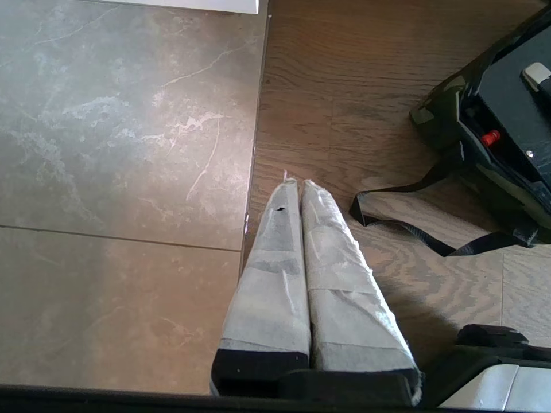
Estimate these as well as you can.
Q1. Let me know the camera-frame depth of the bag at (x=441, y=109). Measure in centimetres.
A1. ~54.7 centimeters

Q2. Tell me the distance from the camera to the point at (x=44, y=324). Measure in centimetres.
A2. ~58.3 centimeters

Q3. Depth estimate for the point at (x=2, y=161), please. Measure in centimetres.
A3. ~61.7 centimeters

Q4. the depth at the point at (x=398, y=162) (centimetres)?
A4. ~63.7 centimeters

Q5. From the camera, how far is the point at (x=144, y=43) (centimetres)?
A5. ~65.8 centimeters

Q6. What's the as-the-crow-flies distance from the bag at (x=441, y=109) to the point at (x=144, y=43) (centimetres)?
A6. ~51.6 centimeters

